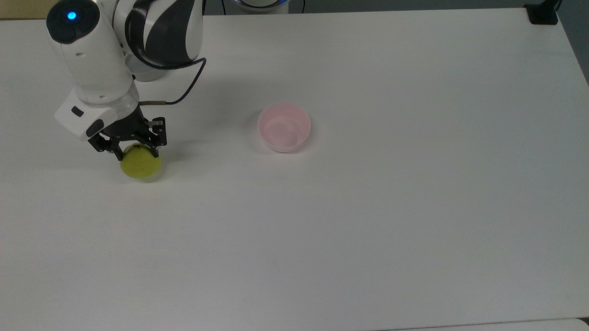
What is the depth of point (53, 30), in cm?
52.2
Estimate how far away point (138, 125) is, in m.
0.72
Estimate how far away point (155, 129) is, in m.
0.77
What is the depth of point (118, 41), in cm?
57.8
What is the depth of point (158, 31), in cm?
58.6
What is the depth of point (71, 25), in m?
0.52
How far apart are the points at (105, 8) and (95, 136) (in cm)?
26.7
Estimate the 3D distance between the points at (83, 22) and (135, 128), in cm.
22.6
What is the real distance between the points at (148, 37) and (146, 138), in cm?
24.0
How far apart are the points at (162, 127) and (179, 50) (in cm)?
19.6
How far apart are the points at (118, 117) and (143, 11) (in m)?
0.17
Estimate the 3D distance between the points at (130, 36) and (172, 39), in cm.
6.4
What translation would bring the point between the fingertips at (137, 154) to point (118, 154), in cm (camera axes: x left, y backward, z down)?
2.7, 3.1, 0.1
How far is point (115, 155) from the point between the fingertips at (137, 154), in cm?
4.5
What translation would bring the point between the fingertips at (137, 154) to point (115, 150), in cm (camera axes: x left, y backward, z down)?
2.8, 4.0, -0.7
